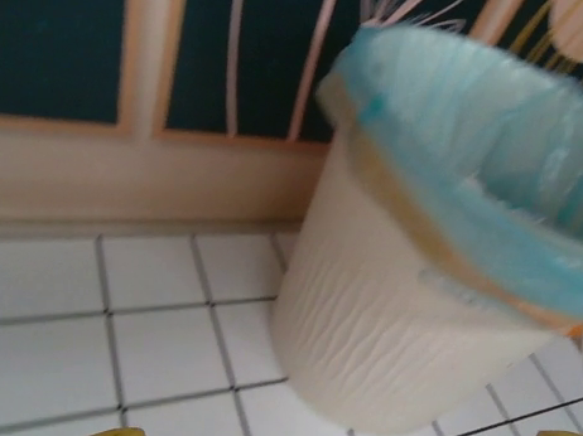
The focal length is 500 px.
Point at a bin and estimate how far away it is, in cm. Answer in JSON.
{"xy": [482, 197], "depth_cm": 26.7}
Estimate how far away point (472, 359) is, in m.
0.368
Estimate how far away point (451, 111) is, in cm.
47.8
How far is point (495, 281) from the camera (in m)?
0.294
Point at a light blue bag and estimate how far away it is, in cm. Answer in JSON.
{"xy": [535, 187], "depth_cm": 47.5}
